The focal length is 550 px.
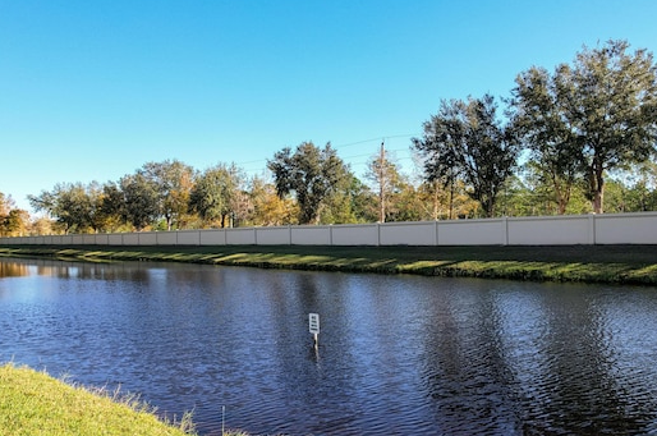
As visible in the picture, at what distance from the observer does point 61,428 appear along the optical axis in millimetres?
5173

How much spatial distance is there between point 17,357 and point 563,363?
10497 millimetres

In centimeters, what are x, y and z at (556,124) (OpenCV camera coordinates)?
(1512, -617, 3613)

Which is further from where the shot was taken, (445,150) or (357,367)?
(445,150)

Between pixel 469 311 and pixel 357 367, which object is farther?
pixel 469 311

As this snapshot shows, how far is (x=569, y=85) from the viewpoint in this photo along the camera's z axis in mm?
35226

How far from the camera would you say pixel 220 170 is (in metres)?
66.1

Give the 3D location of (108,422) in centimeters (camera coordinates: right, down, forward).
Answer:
(-228, 212, 570)

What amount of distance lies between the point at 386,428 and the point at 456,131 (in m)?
38.5

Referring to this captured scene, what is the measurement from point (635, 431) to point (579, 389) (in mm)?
1771

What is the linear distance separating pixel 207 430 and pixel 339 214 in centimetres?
5765

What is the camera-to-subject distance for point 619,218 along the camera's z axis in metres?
27.6

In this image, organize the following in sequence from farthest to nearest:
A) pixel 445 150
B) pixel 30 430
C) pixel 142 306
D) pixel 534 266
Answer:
1. pixel 445 150
2. pixel 534 266
3. pixel 142 306
4. pixel 30 430

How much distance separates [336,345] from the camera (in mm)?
11540

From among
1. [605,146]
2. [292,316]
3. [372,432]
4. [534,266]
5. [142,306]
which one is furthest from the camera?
[605,146]

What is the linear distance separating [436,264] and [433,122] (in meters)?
17.9

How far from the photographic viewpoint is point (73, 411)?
19.5 ft

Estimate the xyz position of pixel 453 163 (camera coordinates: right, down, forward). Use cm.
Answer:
(993, -436, 4359)

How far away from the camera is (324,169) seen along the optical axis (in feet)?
182

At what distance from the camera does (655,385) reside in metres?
8.14

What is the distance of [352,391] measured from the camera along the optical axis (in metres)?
8.24

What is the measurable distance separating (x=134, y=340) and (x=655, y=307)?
14208mm
